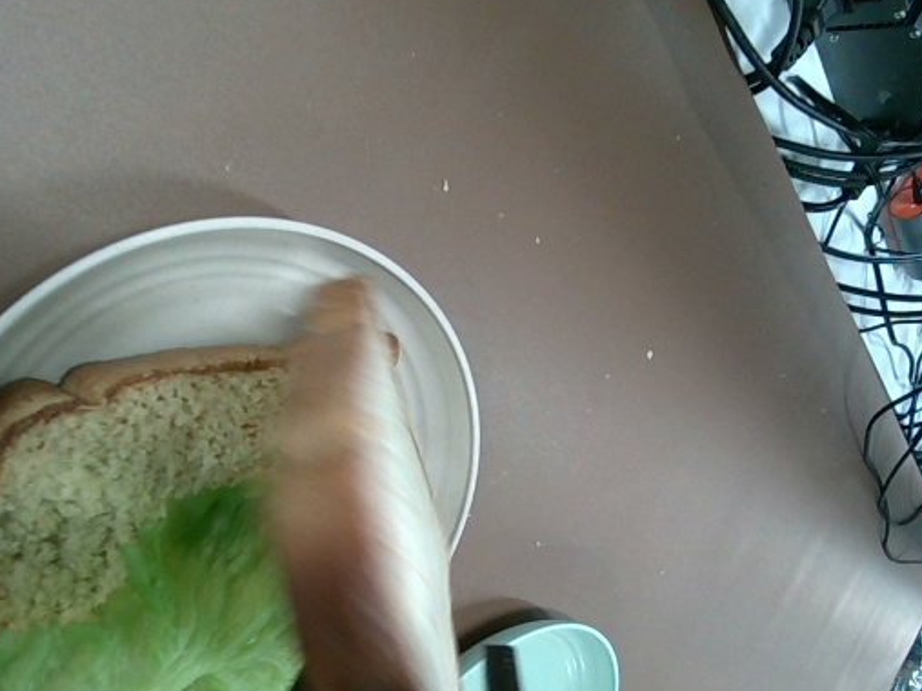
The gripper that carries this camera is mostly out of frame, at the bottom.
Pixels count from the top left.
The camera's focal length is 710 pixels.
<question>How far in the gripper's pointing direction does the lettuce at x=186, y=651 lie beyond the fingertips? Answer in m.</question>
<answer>Still 0.052 m.</answer>
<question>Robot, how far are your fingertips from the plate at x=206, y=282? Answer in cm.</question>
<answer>It measures 14.1 cm.</answer>
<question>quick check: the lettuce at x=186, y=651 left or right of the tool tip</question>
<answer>The lettuce at x=186, y=651? left.</answer>
